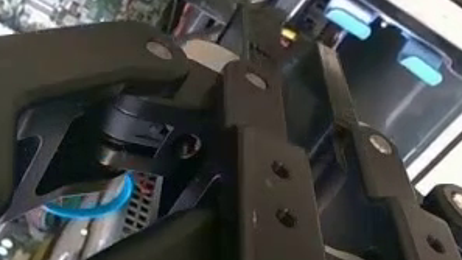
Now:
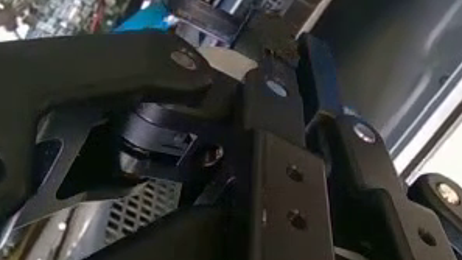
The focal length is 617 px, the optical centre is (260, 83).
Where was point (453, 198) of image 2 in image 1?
on the gripper
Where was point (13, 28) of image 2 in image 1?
hidden
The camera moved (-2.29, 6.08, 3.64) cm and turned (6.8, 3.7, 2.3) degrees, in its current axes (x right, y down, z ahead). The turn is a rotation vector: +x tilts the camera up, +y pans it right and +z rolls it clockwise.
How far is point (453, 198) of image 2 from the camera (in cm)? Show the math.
In image 1: it moves with the camera, so can't triangulate
Depth by eye ~ 11.5 cm
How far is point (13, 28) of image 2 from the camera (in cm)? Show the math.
In image 1: hidden, so can't triangulate
Depth by eye ~ 31.6 cm
